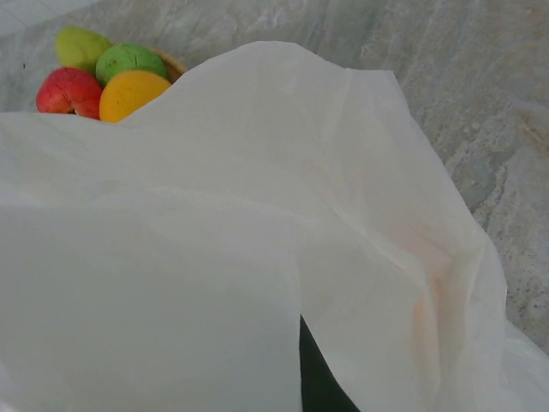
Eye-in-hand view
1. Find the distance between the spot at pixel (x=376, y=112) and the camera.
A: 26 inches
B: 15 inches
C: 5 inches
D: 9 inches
D
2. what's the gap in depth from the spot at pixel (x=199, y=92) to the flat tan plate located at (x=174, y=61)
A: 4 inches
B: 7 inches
B
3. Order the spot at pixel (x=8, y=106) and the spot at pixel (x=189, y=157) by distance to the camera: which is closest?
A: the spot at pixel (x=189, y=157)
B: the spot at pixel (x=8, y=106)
A
